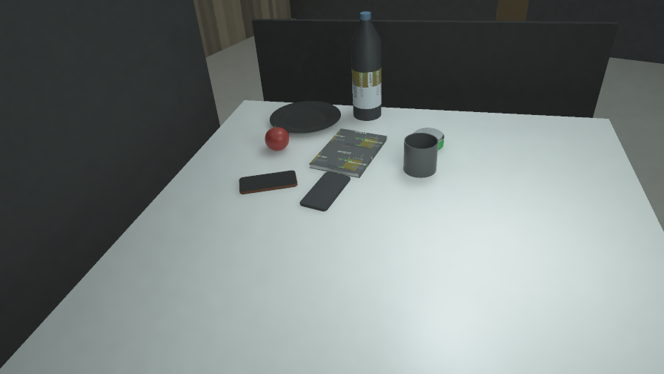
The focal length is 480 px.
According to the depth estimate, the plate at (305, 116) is 151 centimetres from the camera.
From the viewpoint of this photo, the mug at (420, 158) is 117 centimetres away.
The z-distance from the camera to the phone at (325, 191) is 116 centimetres.
